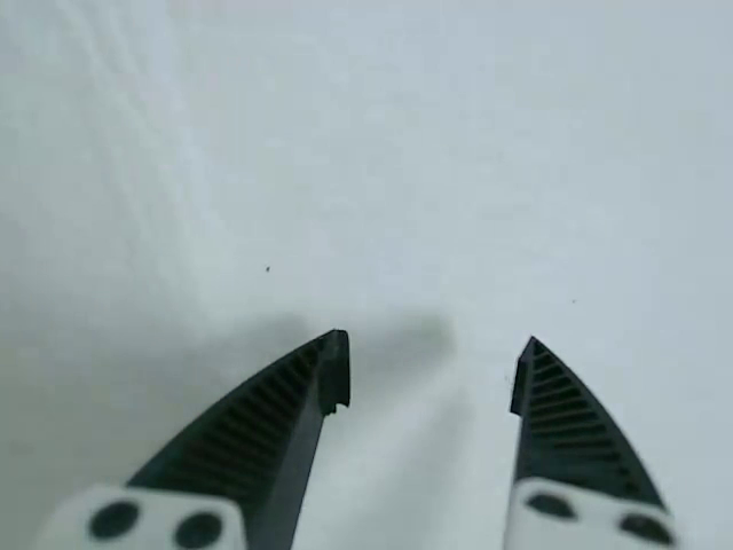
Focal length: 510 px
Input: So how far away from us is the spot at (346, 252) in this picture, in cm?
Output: 13.5 cm
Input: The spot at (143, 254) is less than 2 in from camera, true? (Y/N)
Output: N
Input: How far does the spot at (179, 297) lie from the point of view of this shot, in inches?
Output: 4.9 in
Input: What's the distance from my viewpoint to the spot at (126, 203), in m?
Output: 0.123 m
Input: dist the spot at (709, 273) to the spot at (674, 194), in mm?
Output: 27 mm
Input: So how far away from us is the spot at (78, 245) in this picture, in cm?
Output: 12.1 cm
